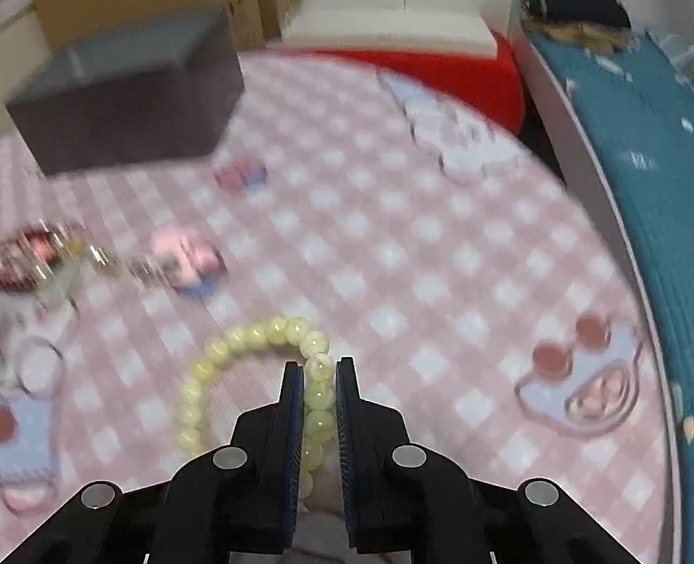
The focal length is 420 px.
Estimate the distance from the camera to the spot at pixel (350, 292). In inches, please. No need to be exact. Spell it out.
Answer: Seven inches.
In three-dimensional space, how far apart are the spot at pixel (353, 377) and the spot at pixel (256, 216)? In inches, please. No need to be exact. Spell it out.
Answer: Five inches.
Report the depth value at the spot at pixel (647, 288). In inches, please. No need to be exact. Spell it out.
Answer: Twenty inches.
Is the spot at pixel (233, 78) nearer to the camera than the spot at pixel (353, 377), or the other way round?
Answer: The spot at pixel (353, 377).
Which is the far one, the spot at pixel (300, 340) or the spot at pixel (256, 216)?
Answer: The spot at pixel (256, 216).
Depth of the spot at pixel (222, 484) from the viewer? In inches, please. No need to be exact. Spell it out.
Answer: Three inches.
